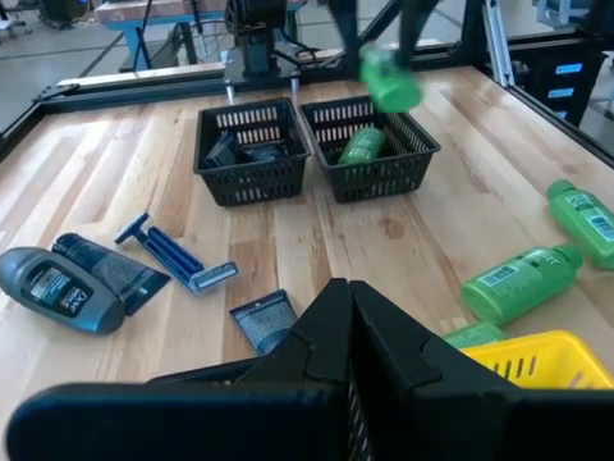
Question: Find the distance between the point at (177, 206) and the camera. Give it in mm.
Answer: 442 mm

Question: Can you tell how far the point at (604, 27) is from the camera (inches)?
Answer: 27.7 in

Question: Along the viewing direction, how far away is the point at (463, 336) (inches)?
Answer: 10.1 in

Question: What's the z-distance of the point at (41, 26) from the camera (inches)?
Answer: 204.7 in

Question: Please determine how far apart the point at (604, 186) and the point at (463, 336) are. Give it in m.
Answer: 0.273 m

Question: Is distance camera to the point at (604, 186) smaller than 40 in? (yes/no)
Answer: yes

